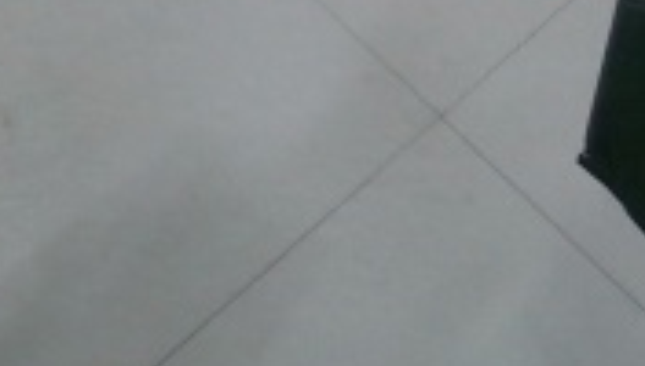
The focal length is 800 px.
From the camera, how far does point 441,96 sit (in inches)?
6.00

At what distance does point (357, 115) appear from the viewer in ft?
0.49

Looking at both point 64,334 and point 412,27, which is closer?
point 64,334

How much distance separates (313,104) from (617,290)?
6.1cm

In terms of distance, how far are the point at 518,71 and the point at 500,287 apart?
43mm

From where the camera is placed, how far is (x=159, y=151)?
139 millimetres

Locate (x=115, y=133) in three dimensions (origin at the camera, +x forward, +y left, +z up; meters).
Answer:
(0.139, 0.037, 0.009)

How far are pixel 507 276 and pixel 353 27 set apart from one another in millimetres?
54

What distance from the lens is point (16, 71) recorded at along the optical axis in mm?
140

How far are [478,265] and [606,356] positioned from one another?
0.080 ft

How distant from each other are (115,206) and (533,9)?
9.1 cm

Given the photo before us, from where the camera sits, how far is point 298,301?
134 millimetres

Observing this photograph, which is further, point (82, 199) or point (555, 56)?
point (555, 56)

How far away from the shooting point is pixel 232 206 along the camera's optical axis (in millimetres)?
138

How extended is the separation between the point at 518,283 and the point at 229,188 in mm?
51

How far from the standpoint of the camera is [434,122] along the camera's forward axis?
15.0 centimetres

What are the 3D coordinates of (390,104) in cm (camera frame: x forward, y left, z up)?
(15.0, -1.2, 1.5)

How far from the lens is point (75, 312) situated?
127 millimetres

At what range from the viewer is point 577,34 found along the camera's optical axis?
0.16 m

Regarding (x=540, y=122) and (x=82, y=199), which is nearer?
(x=82, y=199)

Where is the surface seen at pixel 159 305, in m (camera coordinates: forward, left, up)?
(0.130, 0.027, -0.020)
